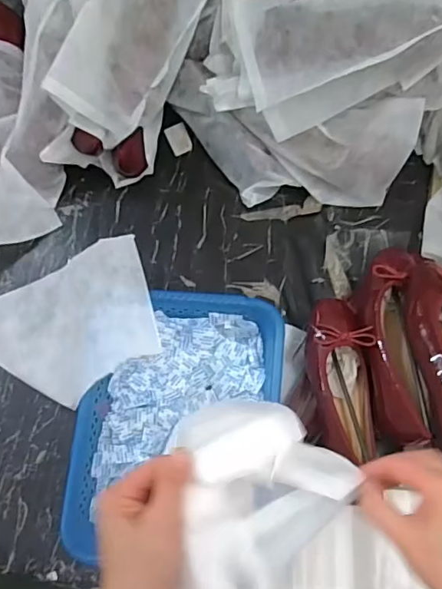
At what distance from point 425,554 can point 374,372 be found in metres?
0.281

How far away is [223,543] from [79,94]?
0.565 meters

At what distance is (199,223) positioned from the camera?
756mm

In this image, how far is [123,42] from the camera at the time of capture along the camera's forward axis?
692 mm

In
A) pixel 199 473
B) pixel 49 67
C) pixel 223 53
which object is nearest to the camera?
pixel 199 473

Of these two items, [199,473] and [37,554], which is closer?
[199,473]

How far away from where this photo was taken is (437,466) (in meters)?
0.340

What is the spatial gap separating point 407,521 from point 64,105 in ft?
2.030

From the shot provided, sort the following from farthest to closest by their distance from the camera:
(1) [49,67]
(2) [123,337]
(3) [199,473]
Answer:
1. (1) [49,67]
2. (2) [123,337]
3. (3) [199,473]

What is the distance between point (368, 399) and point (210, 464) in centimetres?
30.4

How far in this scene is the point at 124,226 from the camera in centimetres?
76.7

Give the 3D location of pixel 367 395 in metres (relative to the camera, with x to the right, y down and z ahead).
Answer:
(0.177, 0.124, 0.589)

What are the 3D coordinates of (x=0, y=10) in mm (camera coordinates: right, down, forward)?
(-305, -386, 775)

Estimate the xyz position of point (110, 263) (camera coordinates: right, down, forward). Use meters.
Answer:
(-0.139, -0.035, 0.656)

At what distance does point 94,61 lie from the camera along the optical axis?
2.224 feet

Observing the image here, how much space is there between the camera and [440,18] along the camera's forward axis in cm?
56.7

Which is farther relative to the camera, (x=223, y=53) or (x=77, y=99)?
(x=223, y=53)

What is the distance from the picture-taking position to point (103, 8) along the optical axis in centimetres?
67.9

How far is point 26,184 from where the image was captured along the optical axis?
0.750m

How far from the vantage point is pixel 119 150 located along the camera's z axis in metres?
0.738

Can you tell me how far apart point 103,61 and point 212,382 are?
42.6cm

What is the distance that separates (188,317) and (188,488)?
1.095 feet
